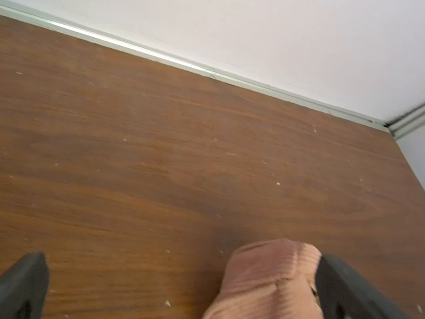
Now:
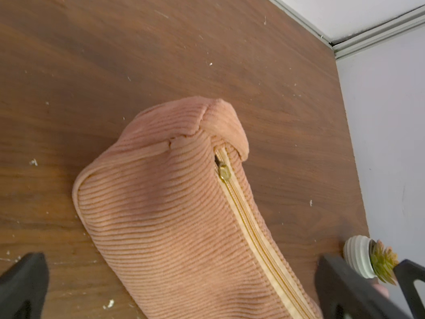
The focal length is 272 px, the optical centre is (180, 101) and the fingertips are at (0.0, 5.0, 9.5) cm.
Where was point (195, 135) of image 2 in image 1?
[295, 278]
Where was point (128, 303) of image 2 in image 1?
out of view
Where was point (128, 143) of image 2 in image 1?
[242, 284]
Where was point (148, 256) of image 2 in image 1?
out of view
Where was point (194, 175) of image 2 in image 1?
[301, 309]
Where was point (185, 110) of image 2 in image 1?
[281, 257]
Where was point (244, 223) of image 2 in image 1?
out of view
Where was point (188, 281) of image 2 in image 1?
out of view
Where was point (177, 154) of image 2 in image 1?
[284, 294]
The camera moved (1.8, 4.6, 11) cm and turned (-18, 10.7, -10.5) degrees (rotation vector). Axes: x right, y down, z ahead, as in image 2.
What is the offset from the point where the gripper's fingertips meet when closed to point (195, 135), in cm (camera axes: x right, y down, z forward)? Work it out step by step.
Match in image 1: (295, 278)
Lens distortion: small, but non-square pixels can throw off triangulation
Depth by eye: about 15.7 cm
Right of the camera: about 0.8 cm
Down from the camera: about 1.8 cm
Offset = (right, down, depth) - fingertips = (0.8, 1.8, 15.7) - (0.0, 5.0, 9.5) = (0.8, -3.2, 6.2) cm
Is that point where the fingertips would close? no
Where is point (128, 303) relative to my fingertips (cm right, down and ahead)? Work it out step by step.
Match in image 1: out of view, so can't triangulate
Depth by eye: about 22.2 cm
Right of the camera: about -4.3 cm
Down from the camera: about 15.3 cm
Offset = (right, down, depth) - fingertips = (-4.3, 15.3, 22.2) - (0.0, 5.0, 9.5) = (-4.3, 10.3, 12.7) cm
Is that point where the fingertips would close? no
